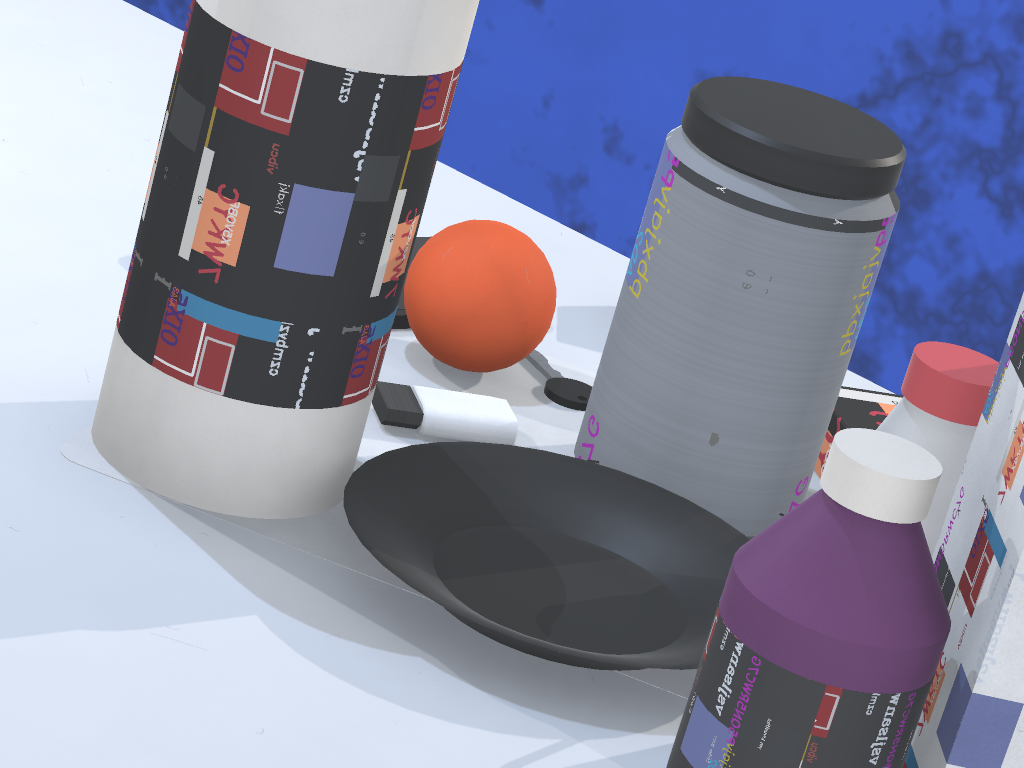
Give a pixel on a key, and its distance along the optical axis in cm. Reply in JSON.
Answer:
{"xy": [561, 385], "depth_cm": 122.2}

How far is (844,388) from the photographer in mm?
1232

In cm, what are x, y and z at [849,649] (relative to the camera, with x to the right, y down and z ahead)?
(8.9, 7.0, 85.6)

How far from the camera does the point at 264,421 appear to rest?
1040 millimetres

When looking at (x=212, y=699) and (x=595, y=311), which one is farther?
(x=595, y=311)

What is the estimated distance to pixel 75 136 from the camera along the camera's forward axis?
4.408ft

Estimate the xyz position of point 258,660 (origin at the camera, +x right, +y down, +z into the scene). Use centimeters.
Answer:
(-7.5, 8.2, 96.7)

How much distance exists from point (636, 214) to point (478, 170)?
0.11 m

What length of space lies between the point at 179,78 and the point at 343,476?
0.473 feet

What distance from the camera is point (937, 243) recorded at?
5.434 ft

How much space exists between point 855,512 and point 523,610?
19.7cm

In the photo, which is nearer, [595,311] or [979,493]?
[979,493]

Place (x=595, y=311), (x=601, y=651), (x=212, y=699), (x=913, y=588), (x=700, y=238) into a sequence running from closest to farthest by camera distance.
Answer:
(x=913, y=588) → (x=212, y=699) → (x=601, y=651) → (x=700, y=238) → (x=595, y=311)

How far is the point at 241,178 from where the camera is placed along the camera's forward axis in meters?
1.01

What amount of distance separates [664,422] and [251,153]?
0.19 metres

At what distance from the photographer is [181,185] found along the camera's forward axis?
1025 mm

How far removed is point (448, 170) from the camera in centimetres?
142.9

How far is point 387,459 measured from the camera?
3.541ft

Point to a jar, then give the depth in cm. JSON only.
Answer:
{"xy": [744, 297], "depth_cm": 109.2}
